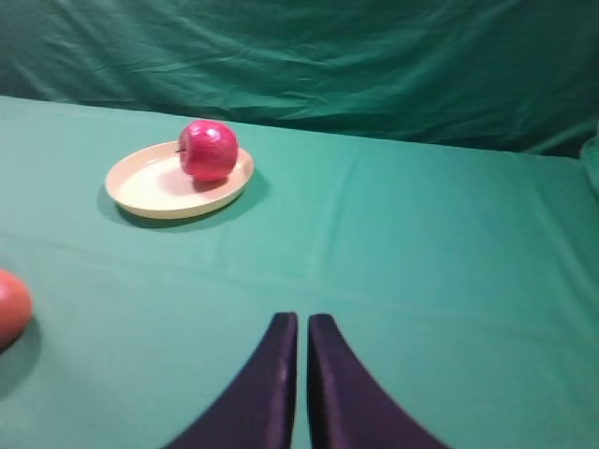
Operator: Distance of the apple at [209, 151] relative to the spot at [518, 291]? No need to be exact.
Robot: Looks like 37 cm.
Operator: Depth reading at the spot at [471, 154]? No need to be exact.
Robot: The camera is 66 cm from the spot at [471, 154].
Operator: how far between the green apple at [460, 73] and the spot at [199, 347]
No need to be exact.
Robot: I don't see any green apple in this image.
